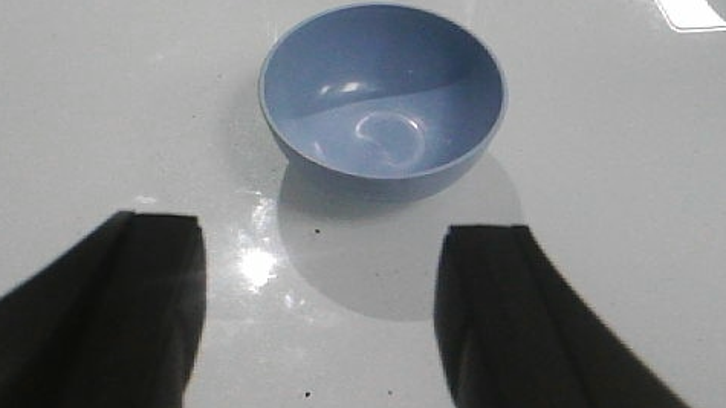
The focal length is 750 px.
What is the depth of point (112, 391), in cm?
8.0
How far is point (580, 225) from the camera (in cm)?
40.8
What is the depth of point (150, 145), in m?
0.45
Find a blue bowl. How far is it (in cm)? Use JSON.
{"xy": [382, 98], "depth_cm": 46.3}
